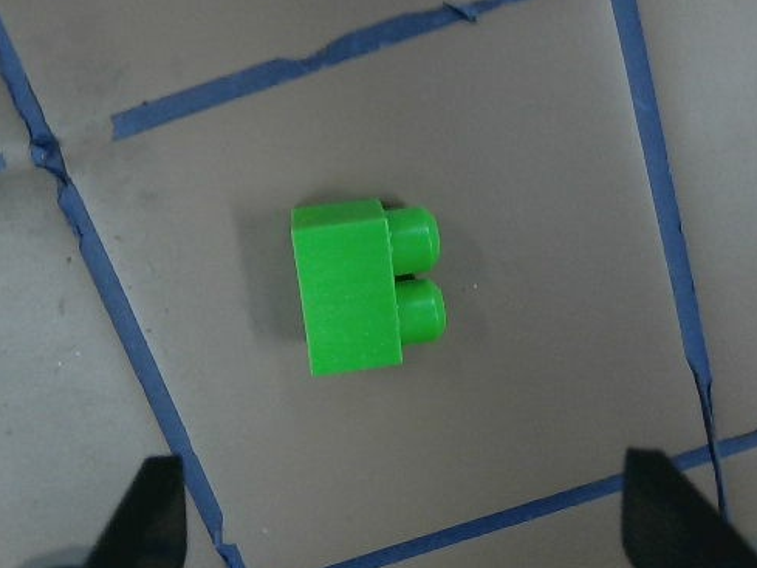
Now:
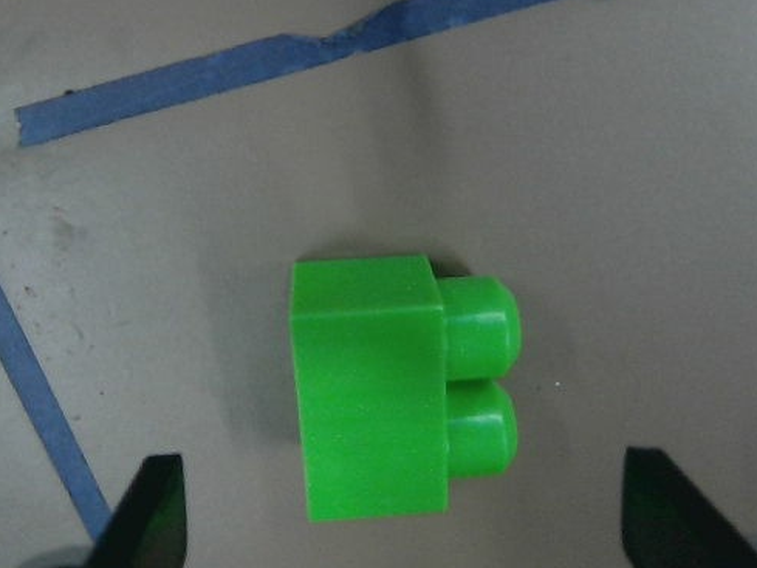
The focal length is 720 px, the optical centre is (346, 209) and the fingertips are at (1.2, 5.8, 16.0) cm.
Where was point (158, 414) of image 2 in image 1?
[205, 323]
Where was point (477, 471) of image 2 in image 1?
[420, 339]
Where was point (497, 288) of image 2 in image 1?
[423, 212]
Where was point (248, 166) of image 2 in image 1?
[259, 145]
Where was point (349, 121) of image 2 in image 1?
[322, 111]
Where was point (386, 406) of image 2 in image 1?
[356, 289]
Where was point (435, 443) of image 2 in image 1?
[390, 313]
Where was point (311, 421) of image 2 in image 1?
[309, 302]
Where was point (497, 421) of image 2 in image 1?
[431, 303]
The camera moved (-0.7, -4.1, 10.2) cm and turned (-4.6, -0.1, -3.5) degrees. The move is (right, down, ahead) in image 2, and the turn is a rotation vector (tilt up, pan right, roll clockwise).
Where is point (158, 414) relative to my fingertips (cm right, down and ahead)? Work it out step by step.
Same point in image 1: (205, 323)
Lens distortion: small
With the camera's turn undone = (205, 323) rotated by (4.6, 0.1, 3.5) degrees = (203, 256)
Disparity in y = 256 - 414 = -158 px
Pixels from centre = 256 - 209 = 47 px
Depth = (focal length × move down - pixels from centre × move ahead) / disparity = (720 × (-4.1) - 47 × 10.2) / (-158) = (-2952 - 479.4) / (-158) = -3431.4 / (-158) = 21.7 cm
Right of the camera = (x - centre x) × depth / focal length = (158 - 346) × 21.7 / 720 = -5.7 cm
Down from the camera = (y - centre y) × depth / focal length = (414 - 209) × 21.7 / 720 = 6.2 cm
Offset = (right, down, depth) - fingertips = (-5.7, 6.2, 21.7) - (1.2, 5.8, 16.0) = (-6.9, 0.4, 5.7) cm
Between the fingers? no
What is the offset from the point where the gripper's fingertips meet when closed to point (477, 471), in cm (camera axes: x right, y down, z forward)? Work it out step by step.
Same point in image 1: (420, 339)
Lens distortion: small
With the camera's turn undone = (420, 339) rotated by (4.6, 0.1, 3.5) degrees = (414, 284)
Disparity in y = 284 - 471 = -187 px
Pixels from centre = 284 - 209 = 75 px
Depth = (focal length × move down - pixels from centre × move ahead) / disparity = (720 × (-4.1) - 75 × 10.2) / (-187) = (-2952 - 765) / (-187) = -3717 / (-187) = 19.9 cm
Right of the camera = (x - centre x) × depth / focal length = (477 - 346) × 19.9 / 720 = 3.6 cm
Down from the camera = (y - centre y) × depth / focal length = (471 - 209) × 19.9 / 720 = 7.2 cm
Offset = (right, down, depth) - fingertips = (3.6, 7.2, 19.9) - (1.2, 5.8, 16.0) = (2.4, 1.4, 3.9) cm
Between the fingers? no
